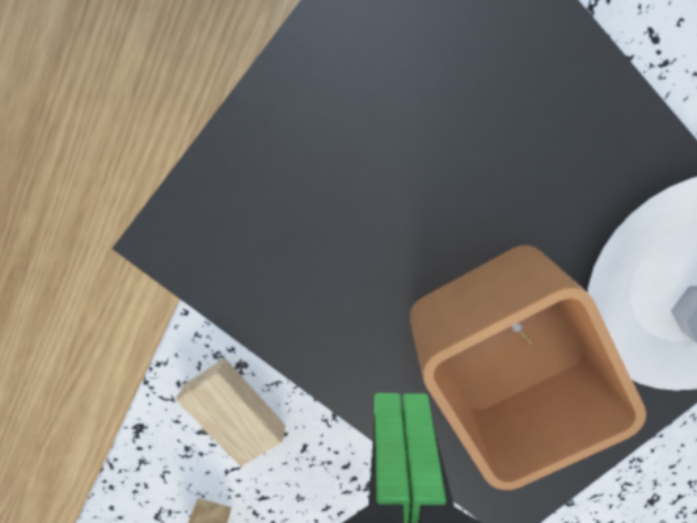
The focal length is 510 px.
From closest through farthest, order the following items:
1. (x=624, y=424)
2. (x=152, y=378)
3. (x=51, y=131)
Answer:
(x=624, y=424) → (x=152, y=378) → (x=51, y=131)

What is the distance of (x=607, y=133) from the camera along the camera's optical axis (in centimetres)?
35.0

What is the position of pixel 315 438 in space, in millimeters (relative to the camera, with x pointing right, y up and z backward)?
(-29, -152, -435)

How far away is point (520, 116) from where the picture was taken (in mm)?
348

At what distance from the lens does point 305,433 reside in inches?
17.07

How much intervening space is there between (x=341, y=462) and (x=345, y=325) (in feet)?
0.435

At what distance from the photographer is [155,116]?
999 mm

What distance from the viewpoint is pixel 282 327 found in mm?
400

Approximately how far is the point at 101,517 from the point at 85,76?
0.813 metres

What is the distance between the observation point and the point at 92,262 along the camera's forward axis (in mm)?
1094

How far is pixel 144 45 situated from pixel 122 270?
448 millimetres

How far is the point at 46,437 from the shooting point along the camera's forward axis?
1.236 meters

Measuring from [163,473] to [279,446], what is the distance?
0.353 ft

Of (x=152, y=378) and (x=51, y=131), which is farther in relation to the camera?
(x=51, y=131)

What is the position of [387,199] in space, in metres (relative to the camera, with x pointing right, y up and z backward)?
(0.028, 0.044, -0.367)

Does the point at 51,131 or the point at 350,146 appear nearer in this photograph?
the point at 350,146

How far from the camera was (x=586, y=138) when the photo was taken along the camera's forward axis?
0.351m
